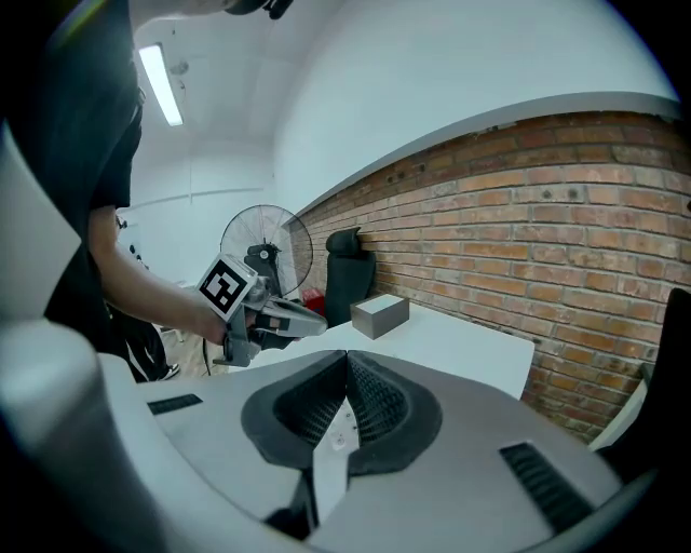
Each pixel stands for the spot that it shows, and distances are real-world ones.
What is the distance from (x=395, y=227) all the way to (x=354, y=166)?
0.386m

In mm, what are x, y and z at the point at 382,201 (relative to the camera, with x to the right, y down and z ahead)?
(194, -392, 842)

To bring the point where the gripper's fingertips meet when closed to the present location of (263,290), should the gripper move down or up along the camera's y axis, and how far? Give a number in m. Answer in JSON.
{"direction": "up", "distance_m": 0.027}

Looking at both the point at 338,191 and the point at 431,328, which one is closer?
the point at 431,328

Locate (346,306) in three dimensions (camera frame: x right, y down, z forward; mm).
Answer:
(-8, 211, 1019)

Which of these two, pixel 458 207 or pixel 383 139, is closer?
pixel 458 207

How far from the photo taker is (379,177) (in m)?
0.819

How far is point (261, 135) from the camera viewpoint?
2295 millimetres

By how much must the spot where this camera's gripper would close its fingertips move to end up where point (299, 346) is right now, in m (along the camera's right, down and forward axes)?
(-0.162, 0.207, 0.432)

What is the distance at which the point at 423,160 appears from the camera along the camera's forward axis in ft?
1.912

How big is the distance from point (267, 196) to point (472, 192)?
3013 millimetres

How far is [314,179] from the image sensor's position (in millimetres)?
1197

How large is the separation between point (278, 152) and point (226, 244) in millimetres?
2010

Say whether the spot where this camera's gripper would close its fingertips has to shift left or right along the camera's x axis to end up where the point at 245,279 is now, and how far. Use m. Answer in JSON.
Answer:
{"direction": "left", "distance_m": 0.121}

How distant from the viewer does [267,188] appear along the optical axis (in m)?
2.547

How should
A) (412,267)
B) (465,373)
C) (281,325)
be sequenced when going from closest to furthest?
(281,325) < (465,373) < (412,267)

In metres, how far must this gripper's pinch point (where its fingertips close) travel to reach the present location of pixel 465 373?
0.422

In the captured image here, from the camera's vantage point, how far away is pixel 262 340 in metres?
0.245

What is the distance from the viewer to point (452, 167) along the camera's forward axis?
19.39 inches

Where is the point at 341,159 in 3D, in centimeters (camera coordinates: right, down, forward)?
(-3.2, -66.9, 84.8)

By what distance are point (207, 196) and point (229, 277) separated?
313.8 centimetres

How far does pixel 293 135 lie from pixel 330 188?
120.5 centimetres

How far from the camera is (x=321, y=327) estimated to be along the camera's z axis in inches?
9.17

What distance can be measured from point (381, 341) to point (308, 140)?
5.223 feet

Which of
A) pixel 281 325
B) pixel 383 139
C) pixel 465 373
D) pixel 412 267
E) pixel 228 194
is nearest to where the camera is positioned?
pixel 281 325

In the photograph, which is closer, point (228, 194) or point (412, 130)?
point (412, 130)

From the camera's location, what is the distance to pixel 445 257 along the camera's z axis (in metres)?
0.609
